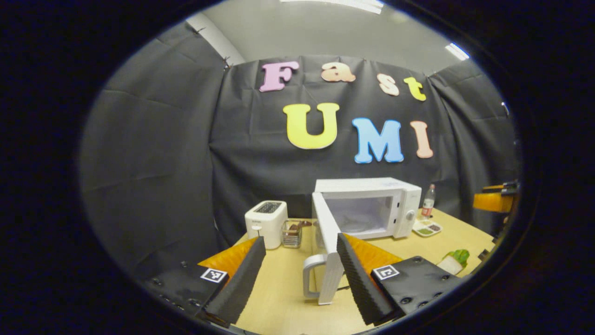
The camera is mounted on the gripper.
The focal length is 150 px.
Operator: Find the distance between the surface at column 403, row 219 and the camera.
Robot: 465 mm
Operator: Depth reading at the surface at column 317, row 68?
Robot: 908 mm
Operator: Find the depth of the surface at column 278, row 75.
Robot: 921 mm
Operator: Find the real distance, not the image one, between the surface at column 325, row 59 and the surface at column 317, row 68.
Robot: 166 mm
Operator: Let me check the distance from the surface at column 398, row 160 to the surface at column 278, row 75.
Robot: 1123 mm
